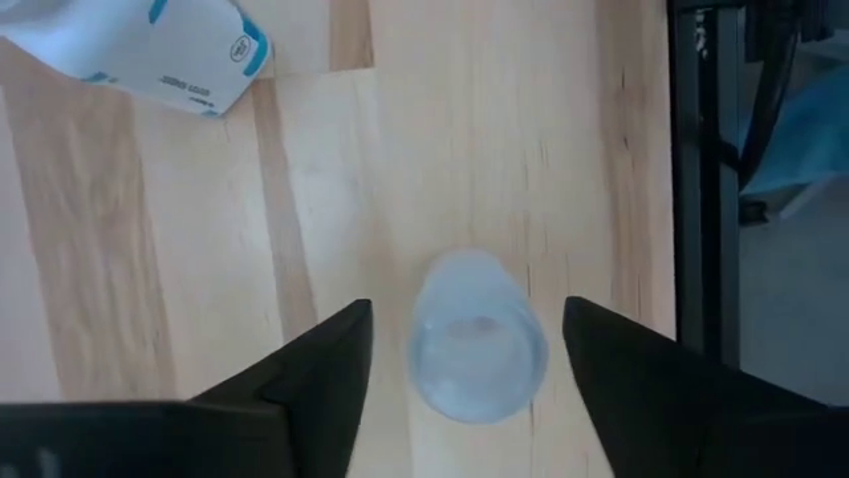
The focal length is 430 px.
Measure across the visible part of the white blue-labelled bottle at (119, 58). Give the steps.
True span ≈ 6.4 cm
Opposite edges: (37, 58), (268, 58)
Apparent span = 268 - 37 = 231 px
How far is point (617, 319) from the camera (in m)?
0.090
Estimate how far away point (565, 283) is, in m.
0.151
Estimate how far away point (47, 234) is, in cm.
15.9
